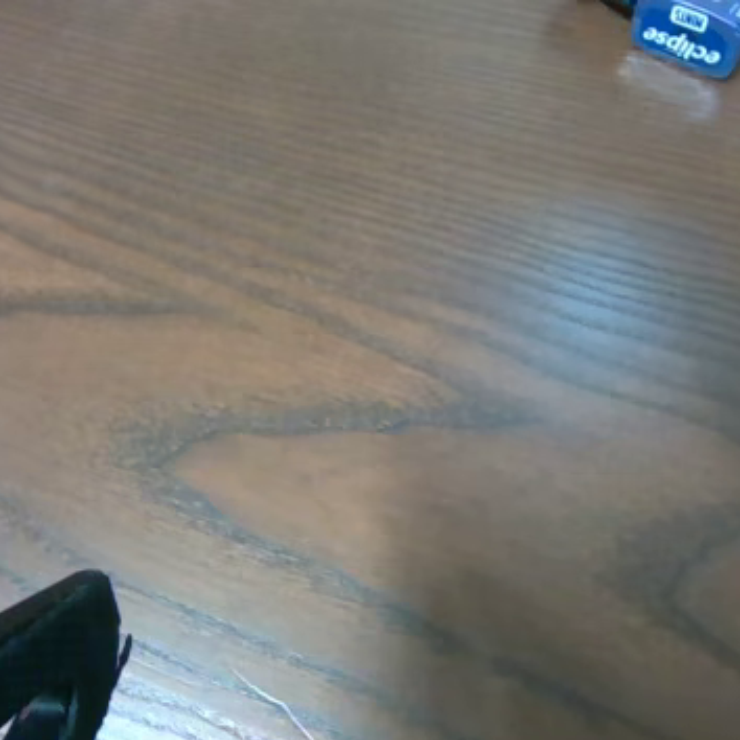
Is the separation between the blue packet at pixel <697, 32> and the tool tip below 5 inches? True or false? False
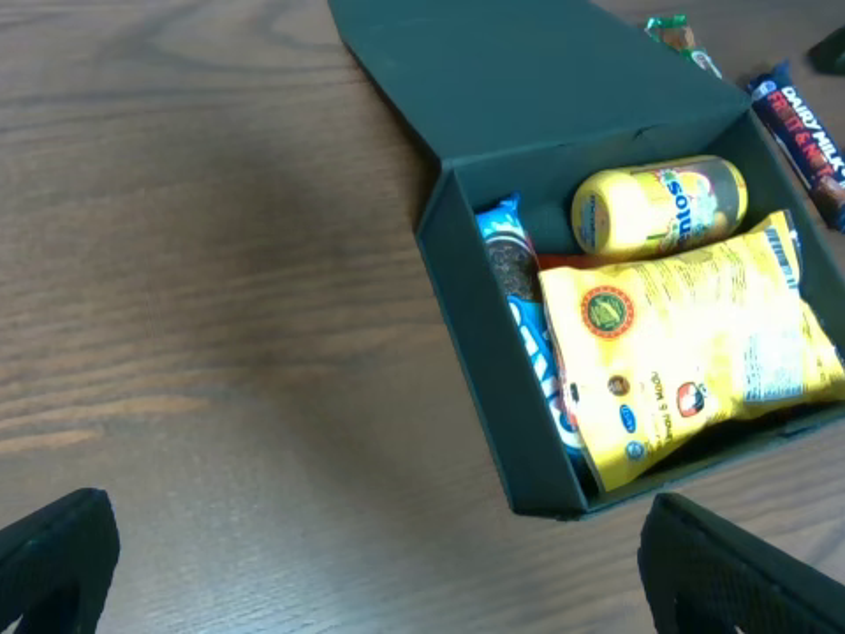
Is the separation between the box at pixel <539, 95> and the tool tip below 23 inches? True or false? True
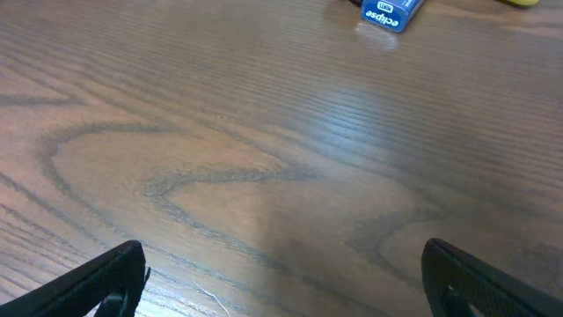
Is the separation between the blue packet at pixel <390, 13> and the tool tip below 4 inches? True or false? False
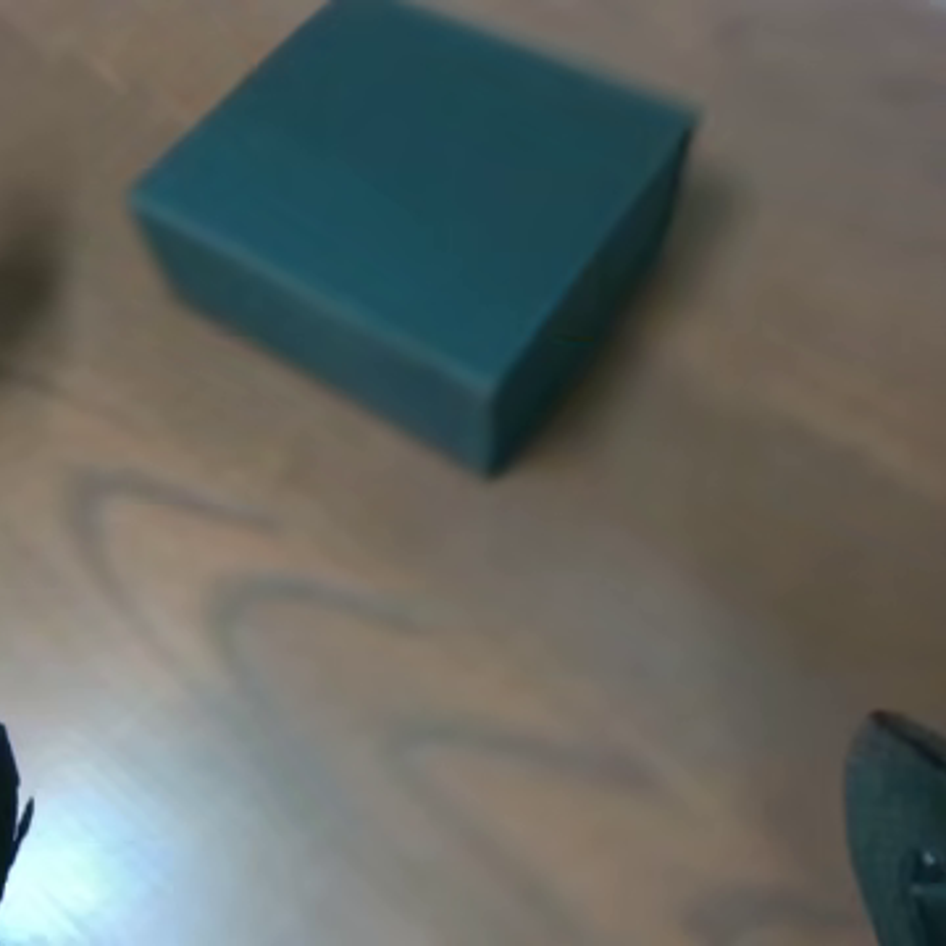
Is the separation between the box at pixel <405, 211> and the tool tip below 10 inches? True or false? False
